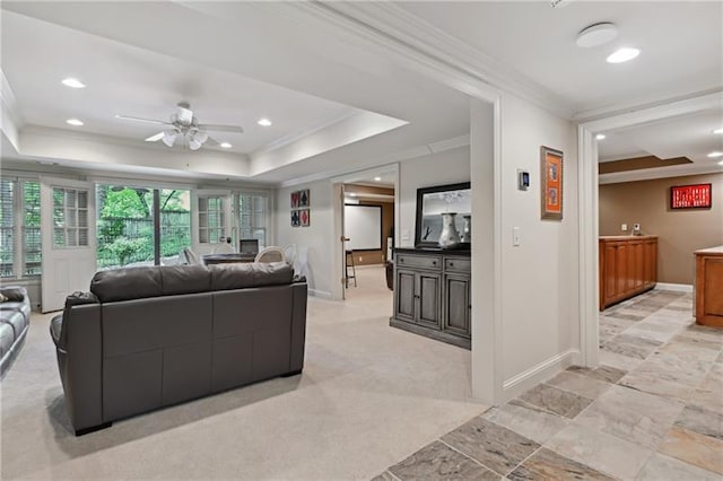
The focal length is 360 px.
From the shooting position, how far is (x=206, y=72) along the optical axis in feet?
10.1

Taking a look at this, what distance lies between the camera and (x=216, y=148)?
19.5 feet

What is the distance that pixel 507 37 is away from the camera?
6.77 feet

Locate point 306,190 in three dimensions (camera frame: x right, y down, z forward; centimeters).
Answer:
(-101, -93, 672)

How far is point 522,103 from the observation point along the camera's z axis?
2.66 metres

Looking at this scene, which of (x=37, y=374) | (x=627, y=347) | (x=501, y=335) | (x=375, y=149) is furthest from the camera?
(x=375, y=149)

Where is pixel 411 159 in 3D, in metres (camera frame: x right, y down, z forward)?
(0.66, -1.06, 4.79)

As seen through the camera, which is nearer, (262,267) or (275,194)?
(262,267)

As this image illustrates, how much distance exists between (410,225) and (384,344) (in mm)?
1718

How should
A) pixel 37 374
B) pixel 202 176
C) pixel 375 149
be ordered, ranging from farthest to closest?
1. pixel 202 176
2. pixel 375 149
3. pixel 37 374

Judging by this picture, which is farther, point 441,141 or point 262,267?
point 441,141

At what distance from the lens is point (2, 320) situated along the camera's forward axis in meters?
3.00

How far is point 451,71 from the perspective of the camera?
2166mm

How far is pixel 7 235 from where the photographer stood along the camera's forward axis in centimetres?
530

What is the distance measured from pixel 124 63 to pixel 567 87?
343cm

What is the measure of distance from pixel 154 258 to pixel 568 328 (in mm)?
7042

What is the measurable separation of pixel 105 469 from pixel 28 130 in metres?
4.77

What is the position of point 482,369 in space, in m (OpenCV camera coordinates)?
(0.84, 0.89, 2.51)

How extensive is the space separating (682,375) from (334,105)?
3.96 metres

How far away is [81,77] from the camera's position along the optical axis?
3.16 m

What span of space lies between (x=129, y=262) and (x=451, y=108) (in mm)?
7093

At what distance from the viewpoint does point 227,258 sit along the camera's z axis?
5.05m

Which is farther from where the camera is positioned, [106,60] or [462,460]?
[106,60]
